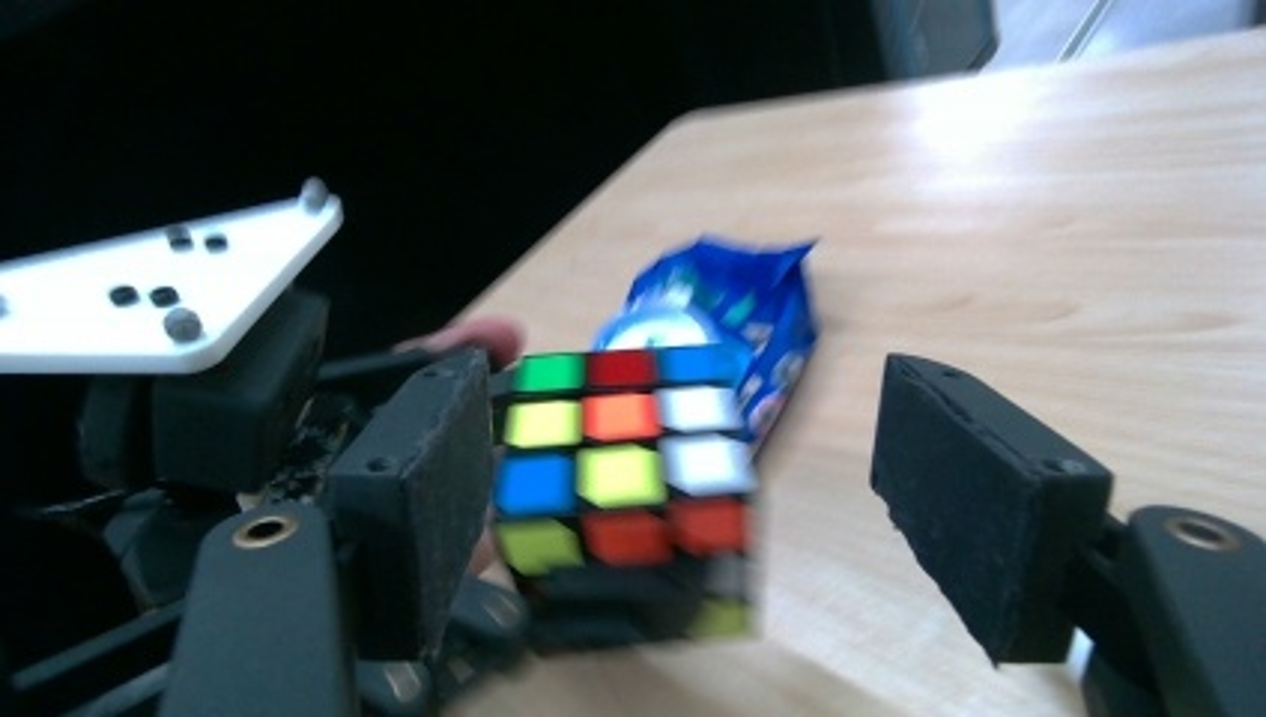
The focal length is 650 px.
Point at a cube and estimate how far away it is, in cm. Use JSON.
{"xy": [628, 473], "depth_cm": 13.3}
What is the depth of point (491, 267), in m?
1.199
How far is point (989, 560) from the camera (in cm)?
7.1
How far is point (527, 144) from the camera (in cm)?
123.2
